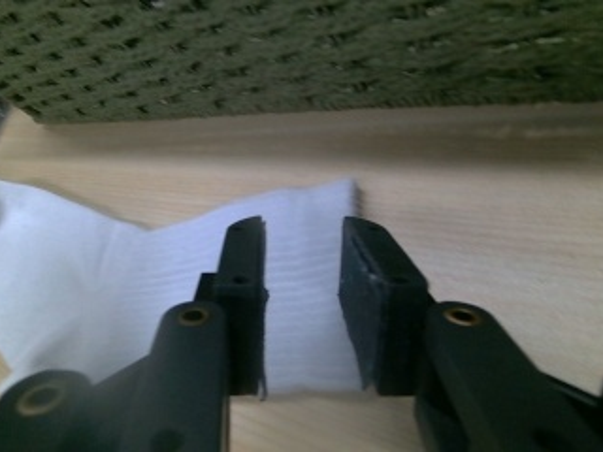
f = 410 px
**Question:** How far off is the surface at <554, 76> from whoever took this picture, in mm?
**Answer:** 124 mm

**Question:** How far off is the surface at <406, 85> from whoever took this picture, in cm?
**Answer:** 14.4 cm

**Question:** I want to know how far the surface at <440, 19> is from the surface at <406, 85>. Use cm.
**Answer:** 2.9 cm

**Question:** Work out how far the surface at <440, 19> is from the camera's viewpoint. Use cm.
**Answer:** 11.7 cm

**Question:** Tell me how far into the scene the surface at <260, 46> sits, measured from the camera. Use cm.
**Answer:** 14.6 cm

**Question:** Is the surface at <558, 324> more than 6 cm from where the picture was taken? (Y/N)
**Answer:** Y

